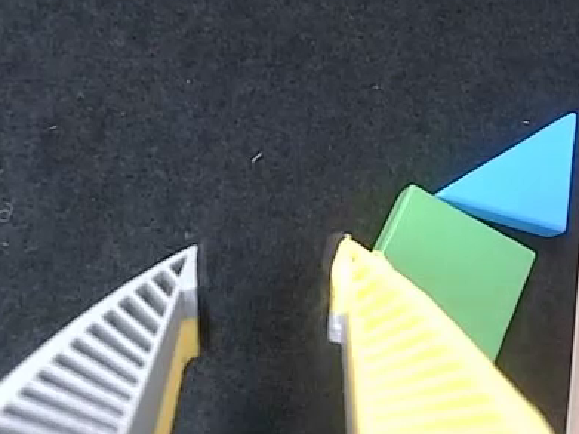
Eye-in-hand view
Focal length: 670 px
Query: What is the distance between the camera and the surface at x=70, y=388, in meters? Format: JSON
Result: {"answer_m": 0.092}
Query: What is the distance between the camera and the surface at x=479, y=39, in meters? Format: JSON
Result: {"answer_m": 0.192}
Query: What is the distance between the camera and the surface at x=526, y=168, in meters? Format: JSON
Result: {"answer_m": 0.178}
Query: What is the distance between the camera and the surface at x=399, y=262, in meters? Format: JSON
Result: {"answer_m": 0.161}
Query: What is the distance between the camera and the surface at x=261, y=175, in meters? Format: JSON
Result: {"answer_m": 0.171}
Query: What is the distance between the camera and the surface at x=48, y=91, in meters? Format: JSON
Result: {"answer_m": 0.166}
